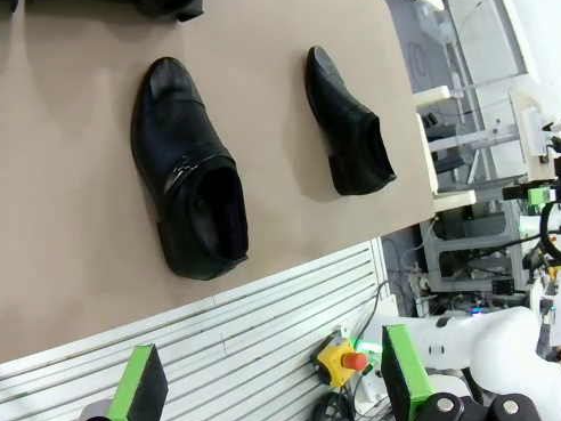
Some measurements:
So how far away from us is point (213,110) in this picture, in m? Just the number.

0.557

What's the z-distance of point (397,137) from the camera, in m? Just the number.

0.909

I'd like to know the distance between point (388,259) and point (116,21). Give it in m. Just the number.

2.316

